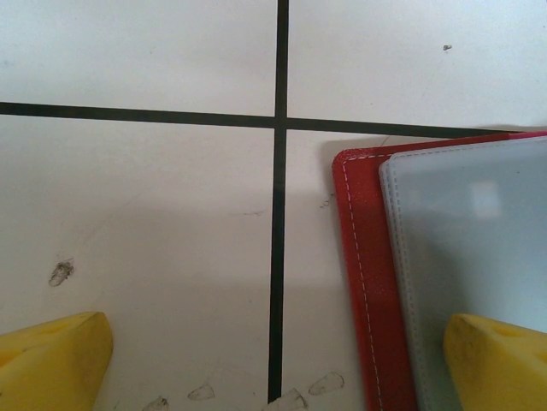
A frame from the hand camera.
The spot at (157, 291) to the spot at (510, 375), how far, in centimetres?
8.9 centimetres

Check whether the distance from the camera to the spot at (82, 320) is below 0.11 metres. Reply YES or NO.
YES

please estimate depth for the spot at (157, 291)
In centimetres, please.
9.9 centimetres

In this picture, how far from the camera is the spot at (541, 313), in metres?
0.103 metres

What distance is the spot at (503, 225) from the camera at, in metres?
0.107 metres

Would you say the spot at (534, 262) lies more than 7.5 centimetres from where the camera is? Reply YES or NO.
YES

